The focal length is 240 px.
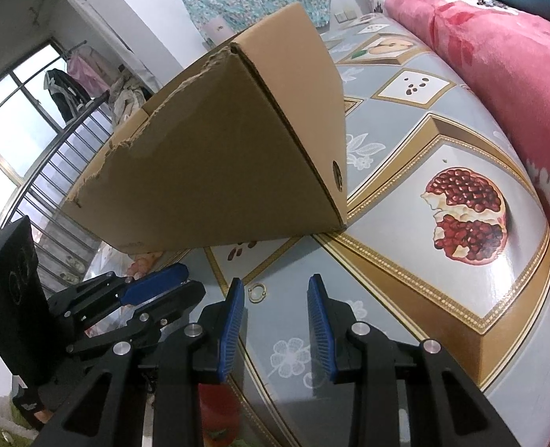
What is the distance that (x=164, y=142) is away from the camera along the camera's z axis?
0.101m

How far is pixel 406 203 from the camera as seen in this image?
0.124 meters

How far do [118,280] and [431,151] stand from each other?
25.0 cm

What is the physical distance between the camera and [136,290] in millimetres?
157

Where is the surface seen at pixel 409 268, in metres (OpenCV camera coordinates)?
(0.066, 0.022, 0.105)

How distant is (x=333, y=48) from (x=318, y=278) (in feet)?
1.430

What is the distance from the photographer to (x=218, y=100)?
80 mm

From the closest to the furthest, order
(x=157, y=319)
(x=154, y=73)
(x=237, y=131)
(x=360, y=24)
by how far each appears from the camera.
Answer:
(x=237, y=131), (x=157, y=319), (x=360, y=24), (x=154, y=73)

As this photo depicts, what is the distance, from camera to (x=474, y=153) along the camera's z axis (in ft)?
0.364

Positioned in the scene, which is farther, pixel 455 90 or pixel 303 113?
pixel 455 90

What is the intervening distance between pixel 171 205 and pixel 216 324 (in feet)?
0.303

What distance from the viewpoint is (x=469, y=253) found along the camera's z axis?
8.9cm

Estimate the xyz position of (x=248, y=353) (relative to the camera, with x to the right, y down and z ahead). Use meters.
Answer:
(-0.015, 0.074, 0.124)

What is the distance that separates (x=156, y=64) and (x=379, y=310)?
2113 millimetres

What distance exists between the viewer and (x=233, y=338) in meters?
0.086

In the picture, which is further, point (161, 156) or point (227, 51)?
point (161, 156)

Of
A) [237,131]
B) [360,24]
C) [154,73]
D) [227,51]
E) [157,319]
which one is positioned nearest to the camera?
[227,51]

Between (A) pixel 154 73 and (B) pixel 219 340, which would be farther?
(A) pixel 154 73

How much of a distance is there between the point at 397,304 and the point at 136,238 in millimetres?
224

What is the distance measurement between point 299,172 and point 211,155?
4.1cm

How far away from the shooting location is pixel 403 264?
108mm

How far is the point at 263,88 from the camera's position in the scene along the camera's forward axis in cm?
7.6

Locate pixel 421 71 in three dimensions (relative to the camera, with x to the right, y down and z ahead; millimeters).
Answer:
(150, -156, 181)
